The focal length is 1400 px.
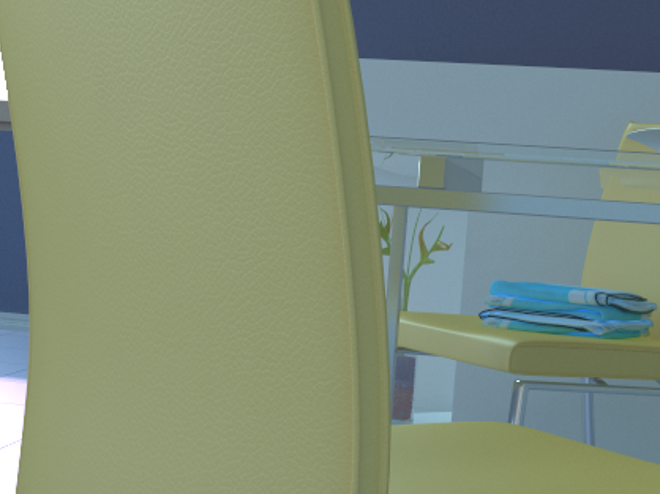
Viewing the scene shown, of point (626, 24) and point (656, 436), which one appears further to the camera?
point (626, 24)

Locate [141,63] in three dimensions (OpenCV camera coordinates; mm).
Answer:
(-85, -82, 627)

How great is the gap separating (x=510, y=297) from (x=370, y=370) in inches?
56.7

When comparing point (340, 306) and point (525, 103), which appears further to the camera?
point (525, 103)

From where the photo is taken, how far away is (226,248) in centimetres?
60

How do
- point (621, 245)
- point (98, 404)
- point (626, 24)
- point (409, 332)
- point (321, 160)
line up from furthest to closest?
point (626, 24) → point (621, 245) → point (409, 332) → point (98, 404) → point (321, 160)

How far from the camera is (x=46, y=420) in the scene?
0.79m

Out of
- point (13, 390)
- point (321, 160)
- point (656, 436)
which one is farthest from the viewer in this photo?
point (13, 390)

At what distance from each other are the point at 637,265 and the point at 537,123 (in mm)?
429

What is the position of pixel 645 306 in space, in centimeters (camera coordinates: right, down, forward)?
(45, 9, 203)

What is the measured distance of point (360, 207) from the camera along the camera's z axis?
55cm

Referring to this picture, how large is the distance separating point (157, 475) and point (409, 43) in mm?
4168

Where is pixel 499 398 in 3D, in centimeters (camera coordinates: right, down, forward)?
(30, 27, 252)

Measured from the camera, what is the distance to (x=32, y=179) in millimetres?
786

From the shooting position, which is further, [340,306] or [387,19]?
[387,19]

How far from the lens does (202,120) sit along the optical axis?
0.60 m

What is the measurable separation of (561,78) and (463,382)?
0.57 m

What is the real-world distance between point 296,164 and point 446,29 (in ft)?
13.9

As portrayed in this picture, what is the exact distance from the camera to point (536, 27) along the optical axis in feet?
15.3

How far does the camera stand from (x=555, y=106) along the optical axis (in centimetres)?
250

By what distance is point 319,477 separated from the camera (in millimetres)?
568

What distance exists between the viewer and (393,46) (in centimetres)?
474

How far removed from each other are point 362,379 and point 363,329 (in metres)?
0.02
